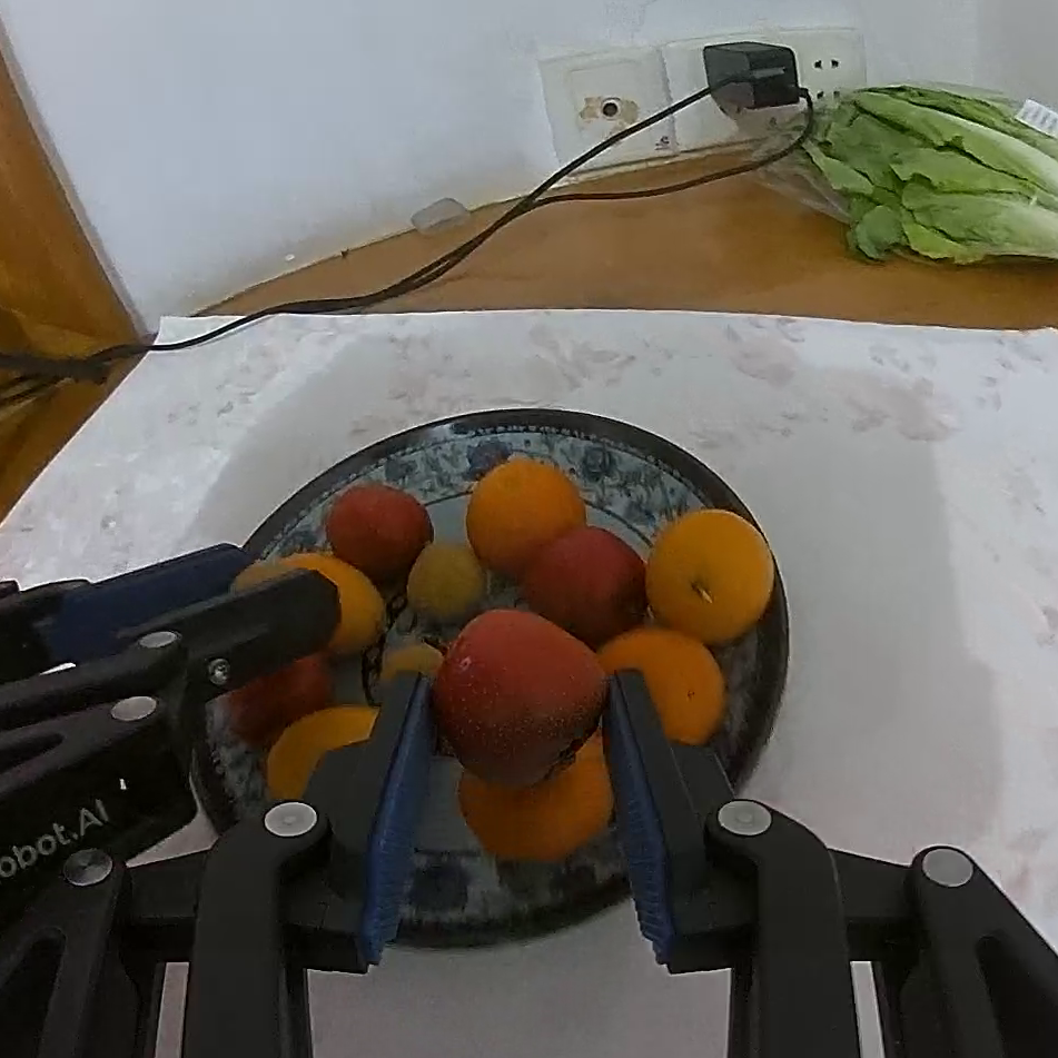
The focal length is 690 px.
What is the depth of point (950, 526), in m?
0.19
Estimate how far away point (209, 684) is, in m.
0.11
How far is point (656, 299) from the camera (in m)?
0.33
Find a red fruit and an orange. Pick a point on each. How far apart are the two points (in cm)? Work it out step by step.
Red fruit: at (517, 688), depth ≈ 11.0 cm
Orange: at (709, 576), depth ≈ 15.3 cm
Difference in the image plane ≈ 4.6 cm
Depth difference = 15.3 − 11.0 = 4.3 cm
Distance = √(difference in the image plane² + depth difference²) = √(4.6² + 4.3²) = 6.3 cm
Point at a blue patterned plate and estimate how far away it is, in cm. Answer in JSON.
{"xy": [467, 898], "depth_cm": 14.1}
